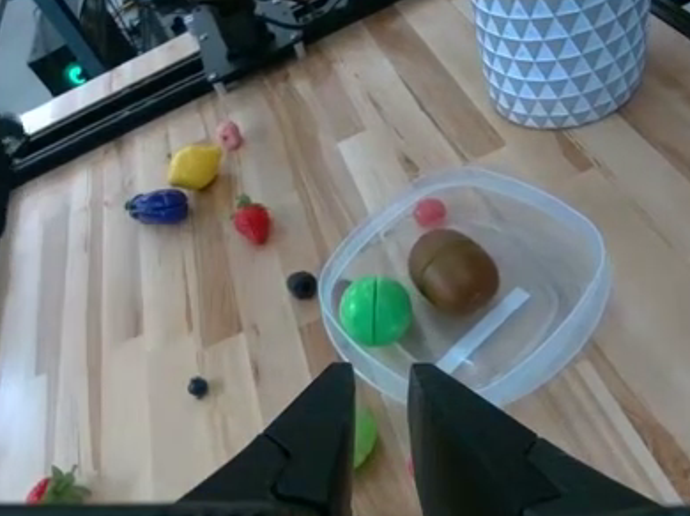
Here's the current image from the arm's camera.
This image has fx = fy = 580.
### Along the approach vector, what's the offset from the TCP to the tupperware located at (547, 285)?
28.1 cm in the pointing direction.

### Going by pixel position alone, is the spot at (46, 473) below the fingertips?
Yes.

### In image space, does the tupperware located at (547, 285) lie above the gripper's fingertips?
Yes.

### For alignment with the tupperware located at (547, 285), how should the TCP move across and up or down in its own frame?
Move the gripper 13.4 cm right and 7.5 cm down.

